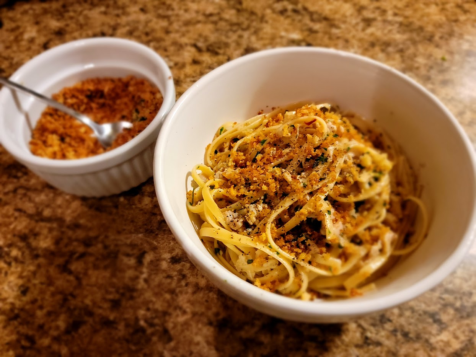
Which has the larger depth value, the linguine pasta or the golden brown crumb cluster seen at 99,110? The golden brown crumb cluster
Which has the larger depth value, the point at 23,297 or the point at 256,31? The point at 256,31
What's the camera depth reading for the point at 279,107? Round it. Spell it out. Ten inches
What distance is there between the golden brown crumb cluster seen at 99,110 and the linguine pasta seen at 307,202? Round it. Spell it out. Five inches
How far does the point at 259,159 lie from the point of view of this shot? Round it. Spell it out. Nine inches
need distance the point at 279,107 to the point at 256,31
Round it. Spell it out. Three inches
